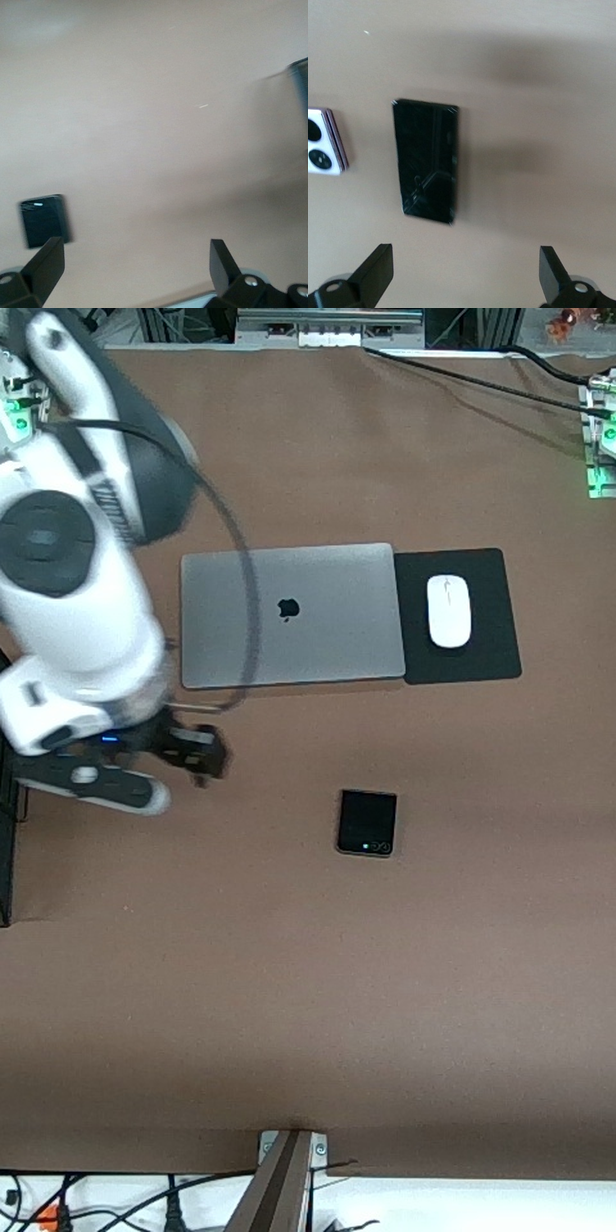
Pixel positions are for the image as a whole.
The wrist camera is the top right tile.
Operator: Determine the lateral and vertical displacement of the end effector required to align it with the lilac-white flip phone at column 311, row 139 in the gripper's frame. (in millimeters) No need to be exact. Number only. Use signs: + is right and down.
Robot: (-202, -70)
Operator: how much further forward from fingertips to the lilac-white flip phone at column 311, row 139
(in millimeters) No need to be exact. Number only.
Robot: 147
